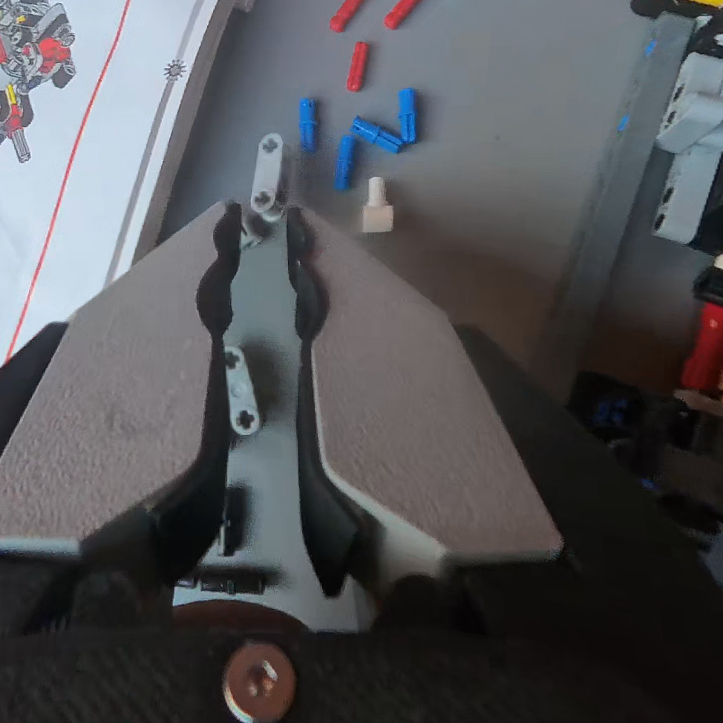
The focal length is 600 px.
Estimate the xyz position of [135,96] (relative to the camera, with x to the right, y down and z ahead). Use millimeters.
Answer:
(-61, -72, 145)

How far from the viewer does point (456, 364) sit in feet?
0.30

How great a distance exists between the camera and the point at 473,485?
7.7cm

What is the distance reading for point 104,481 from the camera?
70 millimetres

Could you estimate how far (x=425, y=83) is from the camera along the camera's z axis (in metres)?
0.17

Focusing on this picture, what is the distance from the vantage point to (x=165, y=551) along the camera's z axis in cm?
7.2

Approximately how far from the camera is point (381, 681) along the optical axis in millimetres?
56

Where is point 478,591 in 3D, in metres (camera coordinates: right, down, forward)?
(0.011, 0.022, 0.067)

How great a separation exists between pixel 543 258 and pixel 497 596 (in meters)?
0.12

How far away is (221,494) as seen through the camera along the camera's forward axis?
0.270 feet

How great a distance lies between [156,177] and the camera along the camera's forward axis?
144 mm

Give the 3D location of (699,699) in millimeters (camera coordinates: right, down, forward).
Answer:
(28, 28, 63)

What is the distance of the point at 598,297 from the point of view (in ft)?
0.54
